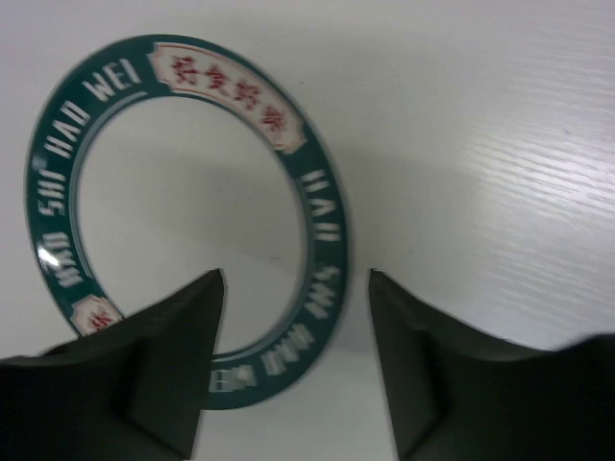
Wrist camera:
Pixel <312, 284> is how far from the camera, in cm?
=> 16.8 cm
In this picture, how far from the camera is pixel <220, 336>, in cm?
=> 18.8 cm
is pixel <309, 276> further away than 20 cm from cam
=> no
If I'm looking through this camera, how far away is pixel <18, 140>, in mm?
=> 210 mm
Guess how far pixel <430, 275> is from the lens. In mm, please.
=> 153 mm
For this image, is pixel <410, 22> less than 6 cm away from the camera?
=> no
